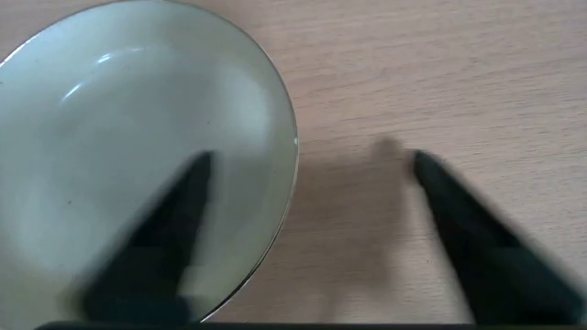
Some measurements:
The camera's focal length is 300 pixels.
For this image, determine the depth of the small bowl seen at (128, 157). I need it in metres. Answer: about 0.150 metres
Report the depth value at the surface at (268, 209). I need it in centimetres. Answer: about 13.6 centimetres
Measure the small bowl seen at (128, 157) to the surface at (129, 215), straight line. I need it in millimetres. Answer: about 29 millimetres
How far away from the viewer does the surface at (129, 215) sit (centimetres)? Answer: about 14.2 centimetres
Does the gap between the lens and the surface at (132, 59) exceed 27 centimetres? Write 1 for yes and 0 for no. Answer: 0
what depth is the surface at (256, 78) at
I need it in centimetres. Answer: about 15.1 centimetres
